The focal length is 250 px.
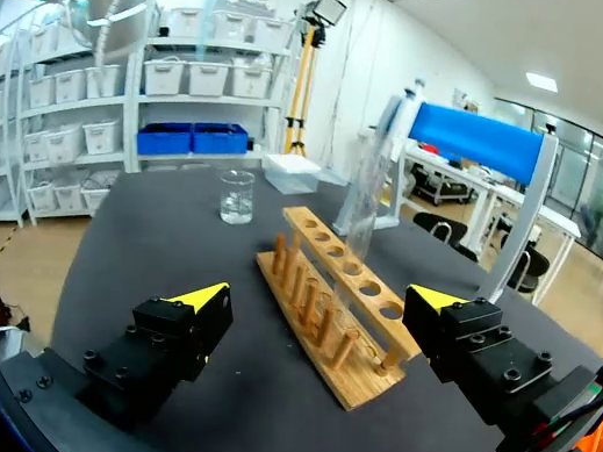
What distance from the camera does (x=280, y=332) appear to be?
25.5 centimetres

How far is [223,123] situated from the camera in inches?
81.02

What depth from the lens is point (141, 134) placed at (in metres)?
1.347

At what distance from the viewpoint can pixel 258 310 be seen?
0.278 meters

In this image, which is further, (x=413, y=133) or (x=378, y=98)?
(x=378, y=98)

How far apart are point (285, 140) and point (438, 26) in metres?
3.011

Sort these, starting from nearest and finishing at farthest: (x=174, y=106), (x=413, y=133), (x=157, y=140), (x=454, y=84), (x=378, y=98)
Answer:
1. (x=413, y=133)
2. (x=157, y=140)
3. (x=174, y=106)
4. (x=378, y=98)
5. (x=454, y=84)

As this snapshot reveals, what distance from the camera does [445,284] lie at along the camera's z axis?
1.158 feet

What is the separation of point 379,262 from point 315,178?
301mm

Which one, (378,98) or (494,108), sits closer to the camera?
(378,98)

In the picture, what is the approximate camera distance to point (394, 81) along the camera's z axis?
8.644 feet

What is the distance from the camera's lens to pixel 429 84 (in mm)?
2890

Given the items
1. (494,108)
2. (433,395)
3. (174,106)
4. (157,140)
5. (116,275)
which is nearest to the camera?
(433,395)

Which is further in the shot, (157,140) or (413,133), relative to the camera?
(157,140)

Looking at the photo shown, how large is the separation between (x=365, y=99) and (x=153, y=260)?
9.657 ft

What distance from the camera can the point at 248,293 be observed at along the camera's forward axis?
300mm

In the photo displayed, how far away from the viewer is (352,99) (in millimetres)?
2530

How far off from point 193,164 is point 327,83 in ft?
5.304

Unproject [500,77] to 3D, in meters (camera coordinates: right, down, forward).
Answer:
(4.033, -2.942, 3.040)

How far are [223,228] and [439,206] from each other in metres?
3.347

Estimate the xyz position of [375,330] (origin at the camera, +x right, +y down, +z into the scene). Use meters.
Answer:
(0.087, 0.129, 0.269)

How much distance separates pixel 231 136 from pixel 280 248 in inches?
61.23

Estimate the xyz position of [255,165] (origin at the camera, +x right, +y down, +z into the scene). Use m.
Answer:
(-0.470, -0.596, 2.370)
